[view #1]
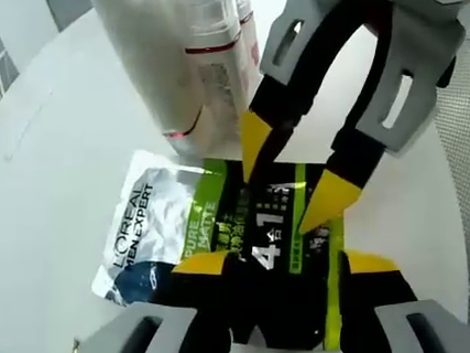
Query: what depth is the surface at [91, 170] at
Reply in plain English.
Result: The surface at [91, 170] sits about 0.199m away.
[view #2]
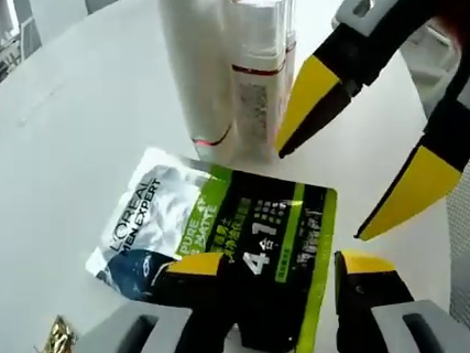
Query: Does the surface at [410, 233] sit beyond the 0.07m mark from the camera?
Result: Yes.
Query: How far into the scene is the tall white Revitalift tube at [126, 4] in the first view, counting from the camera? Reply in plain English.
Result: Approximately 0.070m.
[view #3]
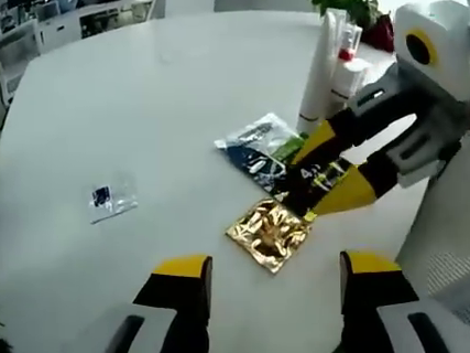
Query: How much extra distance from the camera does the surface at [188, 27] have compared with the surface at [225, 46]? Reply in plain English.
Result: 0.173m farther.
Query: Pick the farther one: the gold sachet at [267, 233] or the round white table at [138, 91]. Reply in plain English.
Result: The round white table is deeper.
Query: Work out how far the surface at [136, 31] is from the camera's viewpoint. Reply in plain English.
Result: It's 0.737m away.
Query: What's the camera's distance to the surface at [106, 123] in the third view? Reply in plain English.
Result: 0.335m or so.
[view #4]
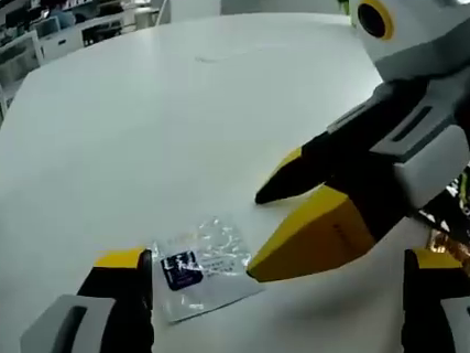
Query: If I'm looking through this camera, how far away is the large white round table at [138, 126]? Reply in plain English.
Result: Maybe 0.246m.
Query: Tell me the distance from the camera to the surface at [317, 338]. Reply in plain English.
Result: 0.100m, roughly.
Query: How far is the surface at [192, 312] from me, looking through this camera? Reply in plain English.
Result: Roughly 0.116m from the viewpoint.
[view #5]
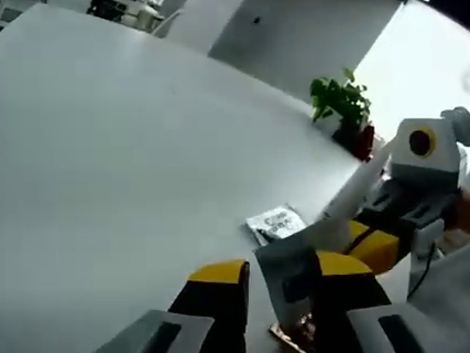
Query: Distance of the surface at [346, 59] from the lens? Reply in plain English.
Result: I'd estimate 2.264m.
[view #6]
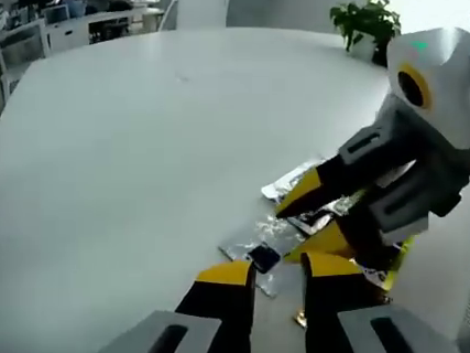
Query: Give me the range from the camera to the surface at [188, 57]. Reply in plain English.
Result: I'd estimate 0.562m.
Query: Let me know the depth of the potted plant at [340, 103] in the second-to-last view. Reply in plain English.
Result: Somewhere near 1.003m.
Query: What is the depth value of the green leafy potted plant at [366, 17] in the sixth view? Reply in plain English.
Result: Estimated at 0.716m.
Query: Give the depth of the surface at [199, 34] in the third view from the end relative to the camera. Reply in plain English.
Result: Approximately 0.586m.
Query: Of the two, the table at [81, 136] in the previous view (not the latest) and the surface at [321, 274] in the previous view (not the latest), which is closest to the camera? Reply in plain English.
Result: Should be the surface at [321, 274] in the previous view (not the latest).
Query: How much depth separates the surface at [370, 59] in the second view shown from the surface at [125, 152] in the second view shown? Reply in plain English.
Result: 0.128m.
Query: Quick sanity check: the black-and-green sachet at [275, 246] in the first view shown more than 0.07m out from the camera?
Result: Yes.
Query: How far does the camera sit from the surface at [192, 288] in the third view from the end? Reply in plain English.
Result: Roughly 0.127m from the viewpoint.
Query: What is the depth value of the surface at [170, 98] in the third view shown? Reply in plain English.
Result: It's about 0.388m away.
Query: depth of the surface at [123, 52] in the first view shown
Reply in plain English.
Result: I'd say 0.093m.
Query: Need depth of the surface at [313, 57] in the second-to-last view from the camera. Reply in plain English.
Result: Somewhere near 2.510m.
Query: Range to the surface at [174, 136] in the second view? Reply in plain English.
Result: Looks like 0.213m.
